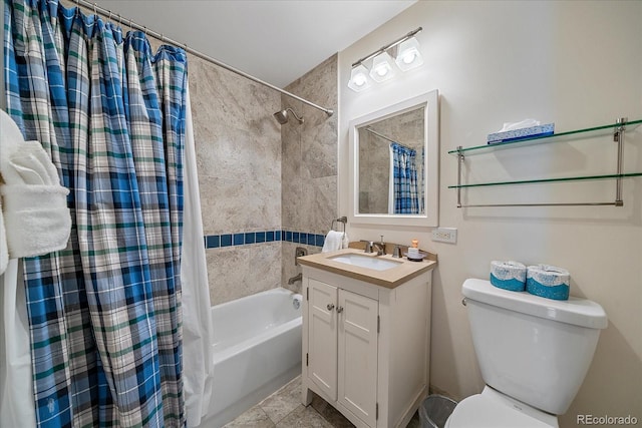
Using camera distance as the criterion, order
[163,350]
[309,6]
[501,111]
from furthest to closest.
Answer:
[309,6] > [501,111] > [163,350]

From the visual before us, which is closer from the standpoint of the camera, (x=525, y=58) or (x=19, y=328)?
(x=19, y=328)

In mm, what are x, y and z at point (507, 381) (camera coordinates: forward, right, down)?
(925, 754, 679)

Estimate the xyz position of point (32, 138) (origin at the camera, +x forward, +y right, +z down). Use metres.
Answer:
(0.69, -0.87, -0.23)

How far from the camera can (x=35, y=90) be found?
68cm

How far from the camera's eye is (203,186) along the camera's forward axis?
185cm

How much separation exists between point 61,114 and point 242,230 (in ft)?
4.70

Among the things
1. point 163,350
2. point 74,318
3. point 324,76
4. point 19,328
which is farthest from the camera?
point 324,76

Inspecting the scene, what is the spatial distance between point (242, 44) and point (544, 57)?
181 cm

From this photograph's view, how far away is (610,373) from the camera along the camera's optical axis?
0.89m

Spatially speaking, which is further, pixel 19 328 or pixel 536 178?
pixel 536 178

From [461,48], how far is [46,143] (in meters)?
1.80

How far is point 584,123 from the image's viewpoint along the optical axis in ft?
3.02

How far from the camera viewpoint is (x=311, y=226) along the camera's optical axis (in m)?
2.08

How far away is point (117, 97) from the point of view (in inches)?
32.1

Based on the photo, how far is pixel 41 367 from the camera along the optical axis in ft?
2.16

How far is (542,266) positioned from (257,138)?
2.17 metres

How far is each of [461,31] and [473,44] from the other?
0.11 m

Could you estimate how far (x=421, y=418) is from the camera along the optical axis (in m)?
1.11

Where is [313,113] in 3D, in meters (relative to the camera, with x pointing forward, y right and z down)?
(2.00, -0.07, -0.88)

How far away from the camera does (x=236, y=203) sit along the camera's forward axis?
2047mm

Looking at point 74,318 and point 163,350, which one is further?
point 163,350

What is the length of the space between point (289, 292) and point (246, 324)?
47cm
